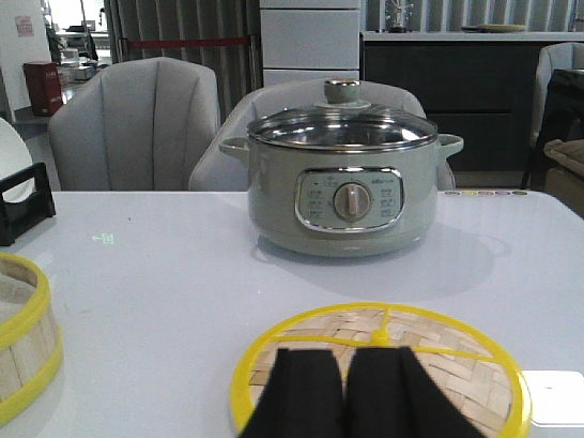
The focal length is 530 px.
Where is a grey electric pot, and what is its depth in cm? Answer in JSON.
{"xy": [343, 168], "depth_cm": 56.0}
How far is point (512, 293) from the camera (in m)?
0.56
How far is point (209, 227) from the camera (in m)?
0.72
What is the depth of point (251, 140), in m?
0.61
